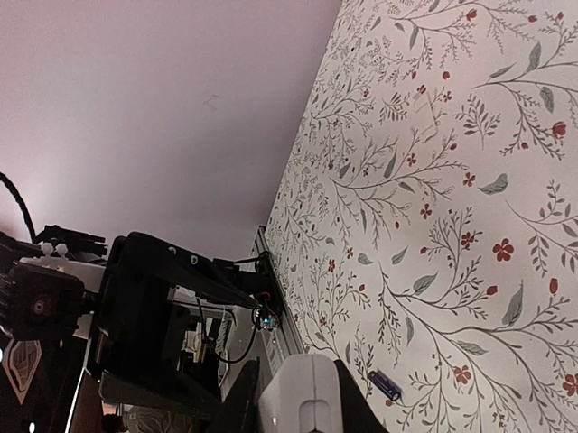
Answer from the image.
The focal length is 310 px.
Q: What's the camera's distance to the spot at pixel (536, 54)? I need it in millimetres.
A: 161 millimetres
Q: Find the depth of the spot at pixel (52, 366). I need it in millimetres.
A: 3152 millimetres
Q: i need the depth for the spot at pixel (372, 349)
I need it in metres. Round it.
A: 0.29 metres
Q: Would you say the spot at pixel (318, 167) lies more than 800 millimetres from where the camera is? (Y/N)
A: N
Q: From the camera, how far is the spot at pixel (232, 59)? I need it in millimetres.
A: 628 millimetres
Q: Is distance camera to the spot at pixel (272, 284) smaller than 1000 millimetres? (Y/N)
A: Y
